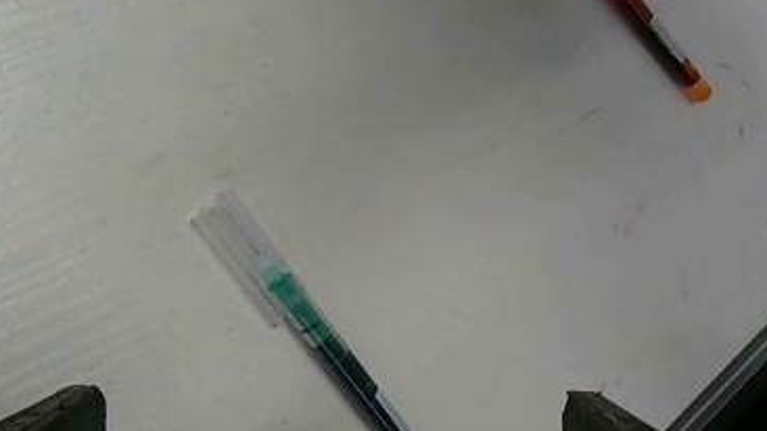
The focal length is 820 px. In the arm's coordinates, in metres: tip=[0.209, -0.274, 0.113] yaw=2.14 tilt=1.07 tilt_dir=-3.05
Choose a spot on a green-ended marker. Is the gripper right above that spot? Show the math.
Green-ended marker: pixel (222, 222)
Spot straight below the gripper: (111, 377)
Gap right in the image ≈ 0.033 m
Gap up in the image ≈ 0.044 m
Image right, in the arm's axes = (cos(yaw), sin(yaw)) = (cos(2.14), sin(2.14)) = (-0.539, 0.842)
Image up, in the arm's axes = (-sin(yaw), cos(yaw)) = (-0.842, -0.539)
Move = gap right × image right + gap up × image up = 0.033 × (-0.539, 0.842) + 0.044 × (-0.842, -0.539) = (-0.055, 0.004) m
New position = tip + move = (0.209, -0.274) + (-0.055, 0.004) = (0.154, -0.270) m
Length of the move = √((-0.055)² + 0.004²) = 0.055 m
Lined up (within 0.02 m)? 0.055 ≥ 0.02, so no
